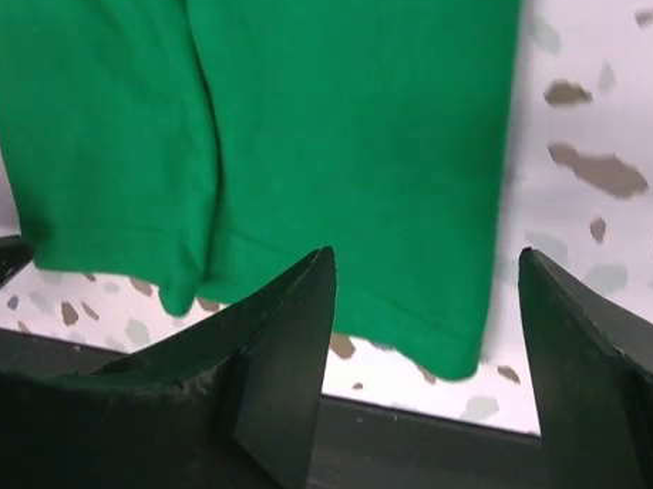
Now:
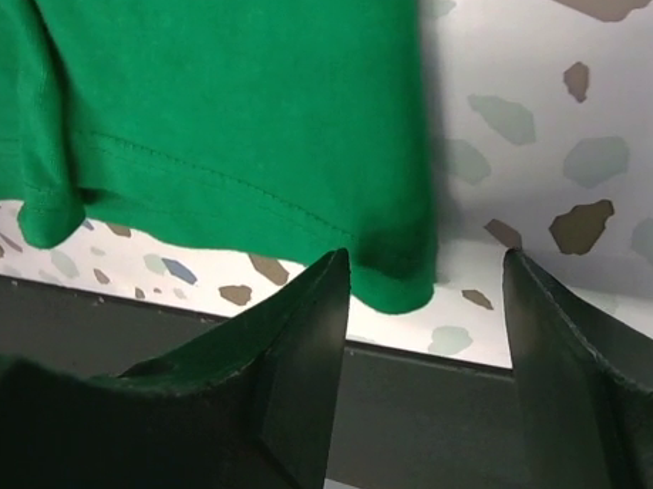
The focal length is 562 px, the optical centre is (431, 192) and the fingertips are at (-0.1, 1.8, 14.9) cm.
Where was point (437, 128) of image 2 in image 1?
[502, 250]
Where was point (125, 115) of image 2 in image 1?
[261, 221]
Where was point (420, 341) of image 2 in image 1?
[455, 409]
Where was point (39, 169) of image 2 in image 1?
[187, 257]
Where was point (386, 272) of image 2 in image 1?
[443, 342]
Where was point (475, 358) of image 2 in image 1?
[500, 423]
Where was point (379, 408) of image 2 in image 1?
[407, 469]
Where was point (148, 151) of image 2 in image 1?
[271, 248]
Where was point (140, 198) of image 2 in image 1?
[252, 283]
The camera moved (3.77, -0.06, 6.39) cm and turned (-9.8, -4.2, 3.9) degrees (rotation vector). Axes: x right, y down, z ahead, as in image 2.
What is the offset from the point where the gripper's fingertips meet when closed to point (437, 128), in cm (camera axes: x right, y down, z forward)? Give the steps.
Match in image 1: (502, 250)
Lens distortion: small
Without the rotation = (502, 250) rotated by (9.8, 4.2, -3.9) degrees = (545, 147)
Parallax in x = 545 - 437 = 108 px
Pixels from centre = 545 - 431 = 114 px
Depth = (focal length × move right - pixels from centre × move ahead) / parallax = (562 × 3.77 - 114 × 6.39) / 108 = (2118.74 - 728.46) / 108 = 1390.28 / 108 = 12.9 cm
Right of the camera = (x - centre x) × depth / focal length = (437 - 431) × 12.9 / 562 = 0.1 cm
Down from the camera = (y - centre y) × depth / focal length = (128 - 192) × 12.9 / 562 = -1.5 cm
Offset = (right, down, depth) - fingertips = (0.1, -1.5, 12.9) - (-0.1, 1.8, 14.9) = (0.2, -3.3, -2.0) cm
Would the fingertips close on that exact spot? no
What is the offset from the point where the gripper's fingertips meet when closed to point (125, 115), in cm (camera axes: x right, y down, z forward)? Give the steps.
Match in image 1: (261, 221)
Lens distortion: small
Without the rotation = (261, 221) rotated by (9.8, 4.2, -3.9) degrees = (304, 135)
Parallax in x = 304 - 125 = 179 px
Pixels from centre = 304 - 431 = -127 px
Depth = (focal length × move right - pixels from centre × move ahead) / parallax = (562 × 3.77 - (-127) × 6.39) / 179 = (2118.74 - (-811.53)) / 179 = 2930.27 / 179 = 16.4 cm
Right of the camera = (x - centre x) × depth / focal length = (125 - 431) × 16.4 / 562 = -8.9 cm
Down from the camera = (y - centre y) × depth / focal length = (115 - 192) × 16.4 / 562 = -2.2 cm
Offset = (right, down, depth) - fingertips = (-8.9, -2.2, 16.4) - (-0.1, 1.8, 14.9) = (-8.8, -4.0, 1.5) cm
Would the fingertips close on that exact spot? no
